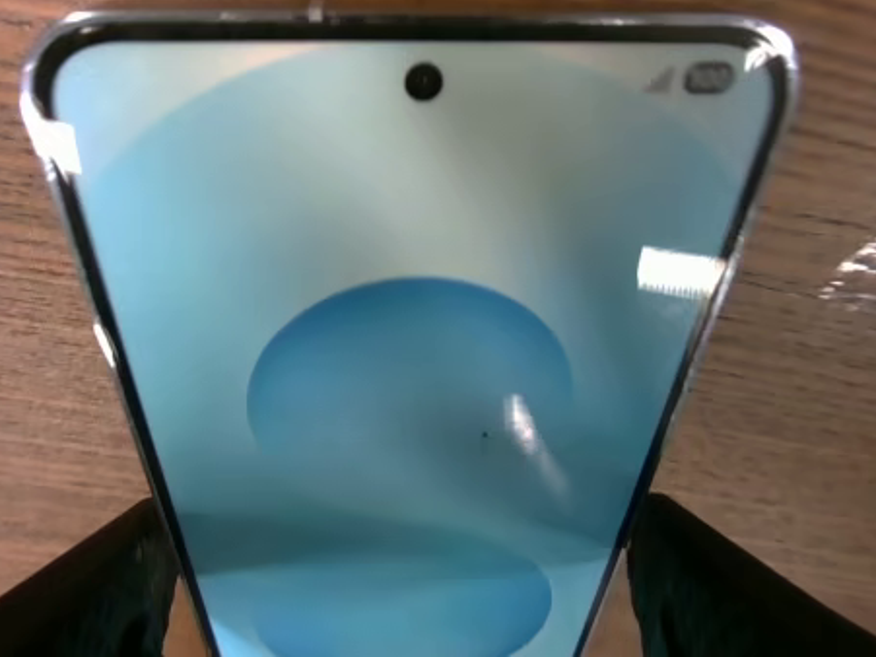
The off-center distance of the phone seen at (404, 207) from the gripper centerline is 0.1 cm to the right.
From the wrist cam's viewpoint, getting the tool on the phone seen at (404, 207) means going up.
